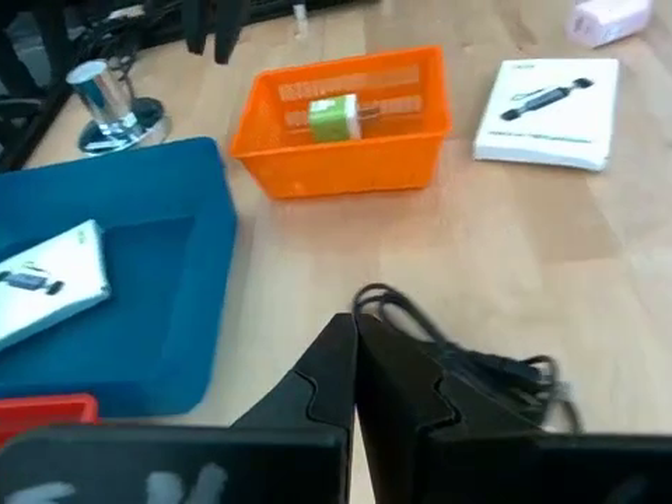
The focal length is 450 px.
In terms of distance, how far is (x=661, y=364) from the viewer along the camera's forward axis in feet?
0.777

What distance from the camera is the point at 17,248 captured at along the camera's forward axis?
381mm

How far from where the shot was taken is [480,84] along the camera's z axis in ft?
1.363

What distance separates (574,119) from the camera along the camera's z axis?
341 millimetres

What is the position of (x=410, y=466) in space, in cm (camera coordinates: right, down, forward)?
(1.0, 3.0, 6.4)

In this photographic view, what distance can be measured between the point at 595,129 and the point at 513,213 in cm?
8.8

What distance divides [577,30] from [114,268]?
1.498ft

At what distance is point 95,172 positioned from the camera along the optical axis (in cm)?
33.8

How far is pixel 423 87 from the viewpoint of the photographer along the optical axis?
378 millimetres

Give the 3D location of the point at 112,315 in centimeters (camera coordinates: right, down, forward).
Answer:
(-16.3, 4.6, 31.7)

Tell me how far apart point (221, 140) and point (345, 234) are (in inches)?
7.28

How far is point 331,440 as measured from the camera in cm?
3.5

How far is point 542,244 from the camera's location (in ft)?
0.966

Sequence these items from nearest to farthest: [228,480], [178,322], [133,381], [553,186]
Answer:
1. [228,480]
2. [133,381]
3. [178,322]
4. [553,186]

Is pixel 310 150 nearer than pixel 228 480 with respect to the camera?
No

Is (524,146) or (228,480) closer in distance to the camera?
(228,480)

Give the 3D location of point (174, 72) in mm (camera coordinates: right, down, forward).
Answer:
(-202, -225, 551)

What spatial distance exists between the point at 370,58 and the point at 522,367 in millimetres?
262

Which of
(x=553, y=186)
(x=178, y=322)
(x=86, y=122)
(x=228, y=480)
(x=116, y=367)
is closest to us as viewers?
(x=228, y=480)

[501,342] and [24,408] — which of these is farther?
[501,342]

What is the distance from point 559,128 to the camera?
0.337 m

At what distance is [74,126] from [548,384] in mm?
538

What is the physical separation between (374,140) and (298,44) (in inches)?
11.78
